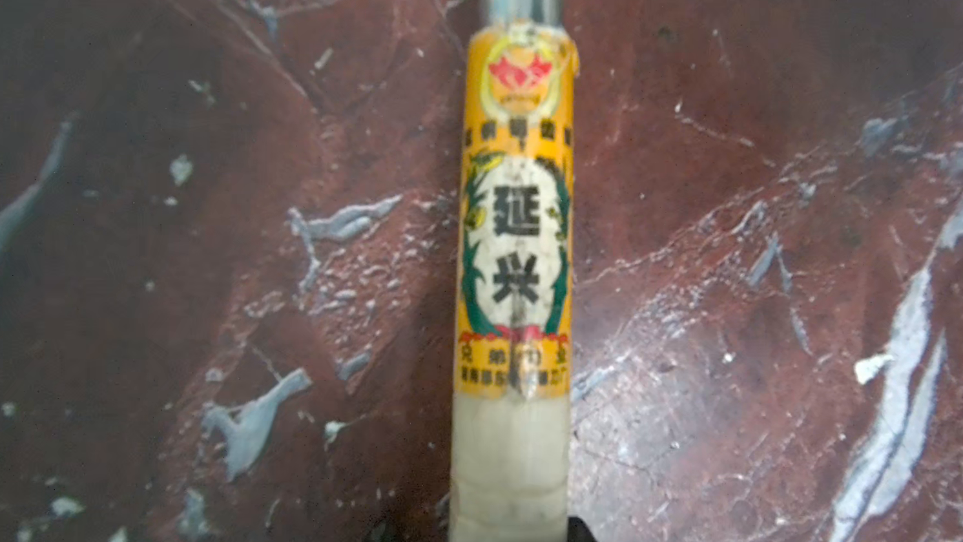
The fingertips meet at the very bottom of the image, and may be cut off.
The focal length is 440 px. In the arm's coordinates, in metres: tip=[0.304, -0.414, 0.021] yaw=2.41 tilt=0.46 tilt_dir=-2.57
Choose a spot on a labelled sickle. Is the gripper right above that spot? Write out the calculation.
Labelled sickle: at (517, 227)
Going straight down, the gripper lands at: (477, 536)
Gap right in the picture ≈ 0.006 m
Gap up in the picture ≈ 0.062 m
Picture right, in the arm's axes = (cos(yaw), sin(yaw)) = (cos(2.41), sin(2.41)) = (-0.744, 0.668)
Picture up, in the arm's axes = (-sin(yaw), cos(yaw)) = (-0.668, -0.744)
Move = gap right · picture right + gap up · picture up = 0.006 · (-0.744, 0.668) + 0.062 · (-0.668, -0.744) = (-0.046, -0.042) m
New position = tip + move = (0.304, -0.414) + (-0.046, -0.042) = (0.258, -0.456) m
Distance to move = √((-0.046)² + (-0.042)²) = 0.062 m
Lined up (within 0.02 m)? 0.062 ≥ 0.02, so no
